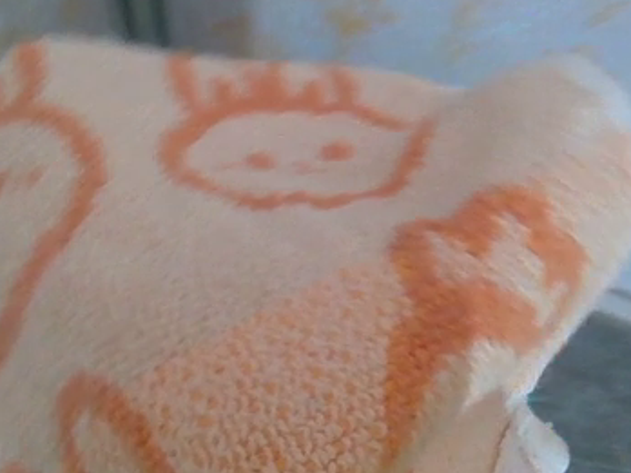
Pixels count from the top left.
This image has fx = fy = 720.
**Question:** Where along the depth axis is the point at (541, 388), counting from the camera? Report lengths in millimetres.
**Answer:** 497 mm

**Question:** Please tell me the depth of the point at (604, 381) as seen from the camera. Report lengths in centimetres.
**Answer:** 50.3 cm

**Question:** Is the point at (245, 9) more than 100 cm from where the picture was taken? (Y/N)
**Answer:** N

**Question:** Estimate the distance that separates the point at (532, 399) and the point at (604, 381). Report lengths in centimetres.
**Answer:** 5.7 cm

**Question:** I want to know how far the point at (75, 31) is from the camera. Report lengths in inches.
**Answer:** 18.6 in

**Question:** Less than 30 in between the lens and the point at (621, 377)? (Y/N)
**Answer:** Y

